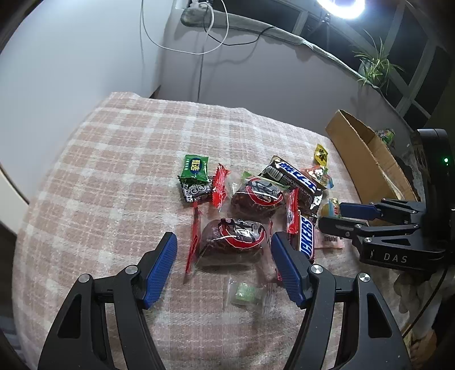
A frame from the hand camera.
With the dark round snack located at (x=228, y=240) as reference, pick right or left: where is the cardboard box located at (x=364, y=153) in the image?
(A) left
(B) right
B
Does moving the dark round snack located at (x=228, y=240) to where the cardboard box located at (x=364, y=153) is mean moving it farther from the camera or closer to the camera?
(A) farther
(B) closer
A
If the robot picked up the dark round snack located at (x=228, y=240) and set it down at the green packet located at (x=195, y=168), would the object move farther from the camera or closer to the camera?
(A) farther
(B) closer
A
